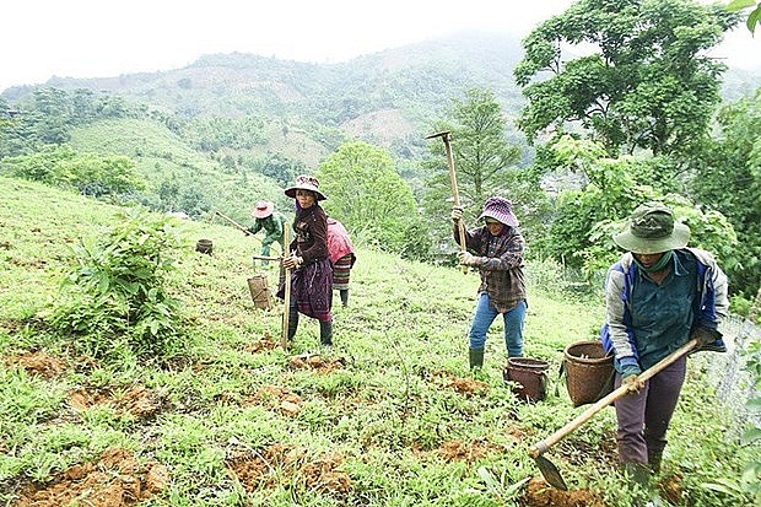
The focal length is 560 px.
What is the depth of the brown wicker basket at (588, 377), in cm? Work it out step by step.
Edges: (587, 340), (587, 404)
Physical size ≈ 37.6 cm
Size in pixels = 404 - 340 = 64 px
Depth = focal length · physical size / size in pixels = 560 · 37.6 / 64 = 329.0 cm
